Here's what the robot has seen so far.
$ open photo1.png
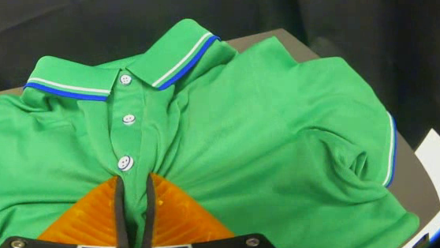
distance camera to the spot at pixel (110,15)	61 centimeters
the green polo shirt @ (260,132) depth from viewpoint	18 centimeters
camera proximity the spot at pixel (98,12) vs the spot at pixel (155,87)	the spot at pixel (155,87)
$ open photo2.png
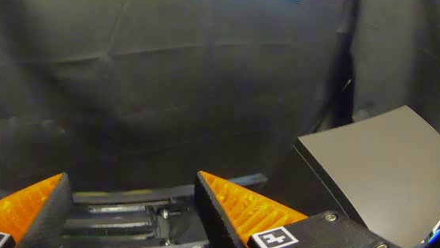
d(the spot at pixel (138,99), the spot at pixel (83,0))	34 centimeters
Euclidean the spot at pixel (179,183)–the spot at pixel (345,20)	102 centimeters
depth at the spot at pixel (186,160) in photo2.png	93 centimeters
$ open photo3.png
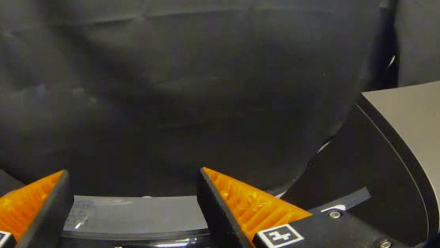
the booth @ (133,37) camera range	55 centimeters
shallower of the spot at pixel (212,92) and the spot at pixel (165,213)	the spot at pixel (165,213)
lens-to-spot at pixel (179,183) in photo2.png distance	99 centimeters
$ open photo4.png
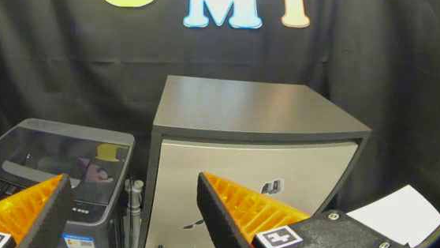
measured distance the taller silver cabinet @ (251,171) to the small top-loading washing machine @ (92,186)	34 centimeters
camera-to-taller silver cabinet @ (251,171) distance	42 centimeters
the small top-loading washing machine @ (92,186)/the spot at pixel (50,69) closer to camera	the small top-loading washing machine @ (92,186)
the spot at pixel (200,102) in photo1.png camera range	20 centimeters
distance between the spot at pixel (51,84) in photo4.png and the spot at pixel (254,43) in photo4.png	94 centimeters
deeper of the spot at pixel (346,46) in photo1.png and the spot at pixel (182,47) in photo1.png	the spot at pixel (346,46) in photo1.png
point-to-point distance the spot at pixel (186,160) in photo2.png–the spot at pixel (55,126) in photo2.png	48 centimeters
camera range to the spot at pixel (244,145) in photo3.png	95 centimeters
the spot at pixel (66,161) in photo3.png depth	68 centimeters
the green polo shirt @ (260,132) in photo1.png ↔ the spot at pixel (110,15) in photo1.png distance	64 centimeters
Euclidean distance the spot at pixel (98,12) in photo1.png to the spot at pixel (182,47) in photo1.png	55 centimeters
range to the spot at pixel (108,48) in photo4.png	97 centimeters
